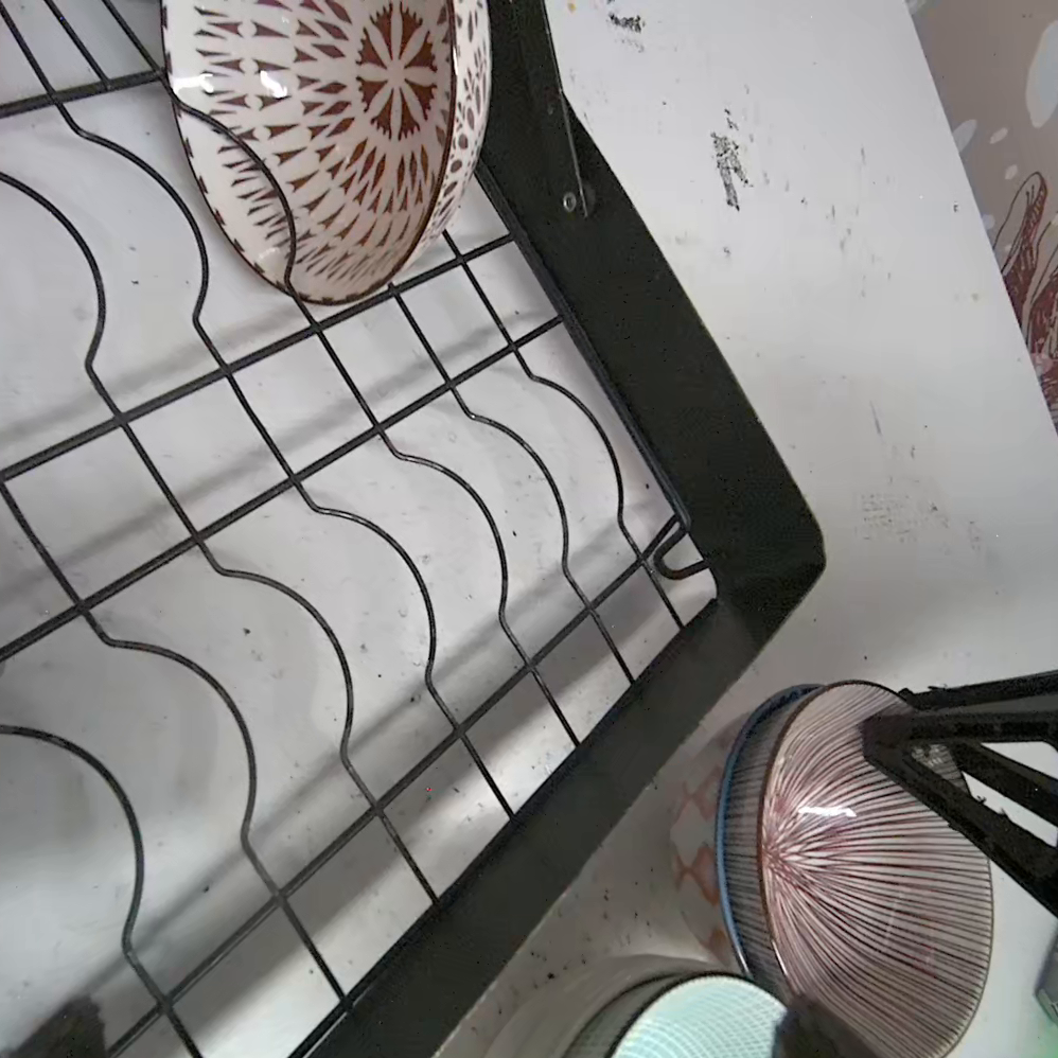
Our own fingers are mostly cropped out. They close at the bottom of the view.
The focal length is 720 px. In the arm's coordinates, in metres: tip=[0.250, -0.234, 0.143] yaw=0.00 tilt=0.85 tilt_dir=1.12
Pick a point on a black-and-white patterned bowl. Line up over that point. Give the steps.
Black-and-white patterned bowl: at (347, 145)
Where the gripper would land: (232, 932)
Error right in the image ≈ 0.014 m
Error up in the image ≈ 0.227 m
Image right, in the arm's axes = (cos(yaw), sin(yaw)) = (cos(0.00), sin(0.00)) = (1.000, 0.000)
Image up, in the arm's axes = (-sin(yaw), cos(yaw)) = (0.000, 1.000)
Move = error right × image right + error up × image up = 0.014 × (1.000, 0.000) + 0.227 × (0.000, 1.000) = (0.014, 0.227) m
Target = tip + move = (0.250, -0.234) + (0.014, 0.227) = (0.264, -0.007) m
Length of the move = √(0.014² + 0.227²) = 0.227 m
Lined up before moving (within 0.02 m)? 0.227 ≥ 0.02, so no
